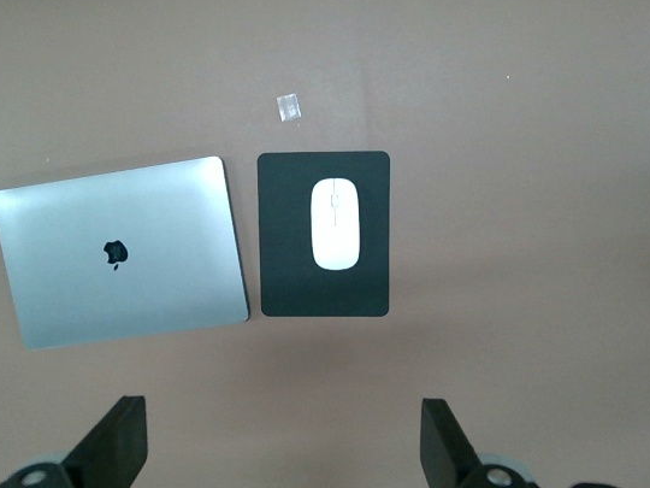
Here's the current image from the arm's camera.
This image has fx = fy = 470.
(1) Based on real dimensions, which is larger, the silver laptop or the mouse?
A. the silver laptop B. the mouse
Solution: A
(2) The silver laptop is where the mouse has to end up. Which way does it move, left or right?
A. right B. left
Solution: B
